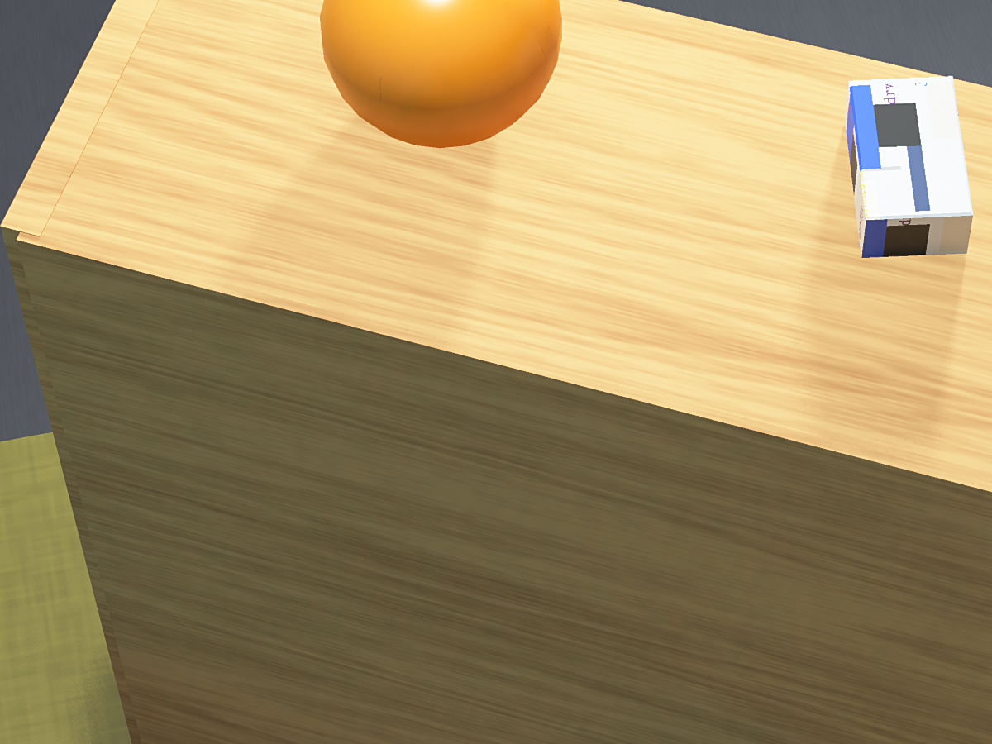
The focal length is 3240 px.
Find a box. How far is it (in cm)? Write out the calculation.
Location: (908, 167)
Edges: (897, 78), (919, 255)
Span in the image = sqrt((919 - 897)^2 + (255 - 78)^2) = 178 px
Real span: about 6.5 cm
Depth = focal length * real span / span in the image = 3240 * 6.5 / 178 = 118.3 cm
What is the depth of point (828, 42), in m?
2.689
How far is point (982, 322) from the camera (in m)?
1.101
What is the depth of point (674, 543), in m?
1.155
